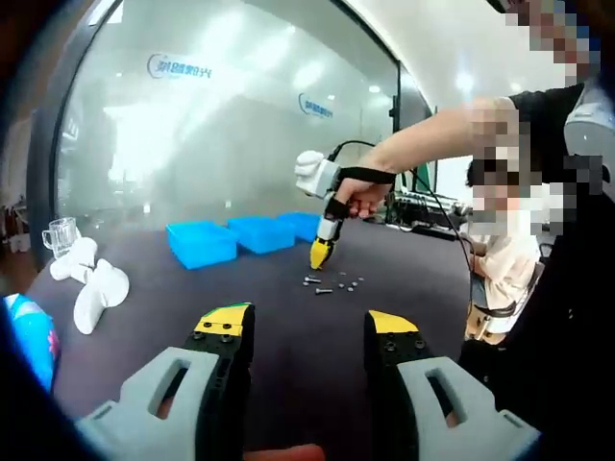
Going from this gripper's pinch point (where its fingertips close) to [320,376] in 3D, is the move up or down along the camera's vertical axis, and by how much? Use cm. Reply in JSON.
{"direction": "down", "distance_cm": 8.1}

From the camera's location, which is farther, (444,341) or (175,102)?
(175,102)

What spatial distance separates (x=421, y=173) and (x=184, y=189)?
1508mm

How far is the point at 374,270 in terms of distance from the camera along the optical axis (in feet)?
1.25

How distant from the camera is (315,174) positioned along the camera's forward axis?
1.074 feet

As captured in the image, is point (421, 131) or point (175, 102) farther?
point (175, 102)

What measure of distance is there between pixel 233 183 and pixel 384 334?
0.69 meters

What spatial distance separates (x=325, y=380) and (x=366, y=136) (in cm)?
136.0

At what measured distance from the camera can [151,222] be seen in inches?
18.68

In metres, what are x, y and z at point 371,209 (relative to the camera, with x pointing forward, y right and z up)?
(0.343, 0.102, 0.024)

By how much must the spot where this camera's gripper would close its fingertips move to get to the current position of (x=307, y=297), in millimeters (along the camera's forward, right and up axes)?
(148, -5, -53)

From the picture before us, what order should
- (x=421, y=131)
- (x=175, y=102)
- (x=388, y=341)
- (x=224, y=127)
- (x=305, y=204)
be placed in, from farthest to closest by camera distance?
1. (x=305, y=204)
2. (x=224, y=127)
3. (x=175, y=102)
4. (x=421, y=131)
5. (x=388, y=341)

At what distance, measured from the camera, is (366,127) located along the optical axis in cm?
122.0

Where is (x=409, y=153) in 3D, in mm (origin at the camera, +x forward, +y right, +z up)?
(281, 153, 110)

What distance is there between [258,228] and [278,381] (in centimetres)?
47.0

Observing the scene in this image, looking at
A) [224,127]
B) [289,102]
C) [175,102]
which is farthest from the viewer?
[289,102]

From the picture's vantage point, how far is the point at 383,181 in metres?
0.31

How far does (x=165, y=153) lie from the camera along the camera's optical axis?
0.46 m

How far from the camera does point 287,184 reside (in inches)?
33.50

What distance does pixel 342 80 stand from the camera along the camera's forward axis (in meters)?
0.96

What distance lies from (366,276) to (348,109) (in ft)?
3.42

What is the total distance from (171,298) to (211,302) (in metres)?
0.06

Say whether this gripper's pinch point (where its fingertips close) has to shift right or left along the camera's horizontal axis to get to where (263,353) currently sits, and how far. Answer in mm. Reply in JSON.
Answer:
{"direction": "left", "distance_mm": 43}

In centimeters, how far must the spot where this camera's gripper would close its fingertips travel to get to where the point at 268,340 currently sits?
9.7

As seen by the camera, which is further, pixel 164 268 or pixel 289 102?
pixel 289 102

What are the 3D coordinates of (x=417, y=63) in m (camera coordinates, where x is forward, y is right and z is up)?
(1.519, 1.179, 1.791)

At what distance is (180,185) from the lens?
52.6 cm
